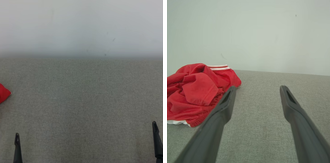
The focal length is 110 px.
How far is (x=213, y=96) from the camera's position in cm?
22.7

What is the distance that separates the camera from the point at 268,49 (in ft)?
1.92

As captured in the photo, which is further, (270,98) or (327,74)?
(327,74)

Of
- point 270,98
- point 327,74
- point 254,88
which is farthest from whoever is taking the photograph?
point 327,74

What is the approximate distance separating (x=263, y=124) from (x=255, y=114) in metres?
0.03

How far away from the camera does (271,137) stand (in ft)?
0.67

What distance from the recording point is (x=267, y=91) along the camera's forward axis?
324mm

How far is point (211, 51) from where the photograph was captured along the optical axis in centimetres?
64.4

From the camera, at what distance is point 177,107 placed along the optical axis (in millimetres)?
215

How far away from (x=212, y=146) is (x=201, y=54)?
680 mm

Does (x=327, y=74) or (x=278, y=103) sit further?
(x=327, y=74)

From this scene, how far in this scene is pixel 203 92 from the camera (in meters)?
0.22

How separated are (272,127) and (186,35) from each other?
0.67 m

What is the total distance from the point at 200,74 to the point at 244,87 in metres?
0.14

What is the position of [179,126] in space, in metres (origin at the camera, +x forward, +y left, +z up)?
(0.239, 0.145, -0.095)

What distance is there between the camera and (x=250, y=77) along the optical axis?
416 mm

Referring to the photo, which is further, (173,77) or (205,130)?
(173,77)

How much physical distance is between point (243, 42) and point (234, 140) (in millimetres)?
500

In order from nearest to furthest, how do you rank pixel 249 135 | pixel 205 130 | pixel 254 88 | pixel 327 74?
pixel 205 130
pixel 249 135
pixel 254 88
pixel 327 74

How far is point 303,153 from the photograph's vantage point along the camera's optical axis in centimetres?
5.8

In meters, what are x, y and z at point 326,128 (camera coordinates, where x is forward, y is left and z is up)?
(0.210, -0.156, -0.095)

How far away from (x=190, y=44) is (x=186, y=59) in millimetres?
104

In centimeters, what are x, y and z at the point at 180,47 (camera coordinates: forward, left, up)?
(66.4, 40.2, 20.4)
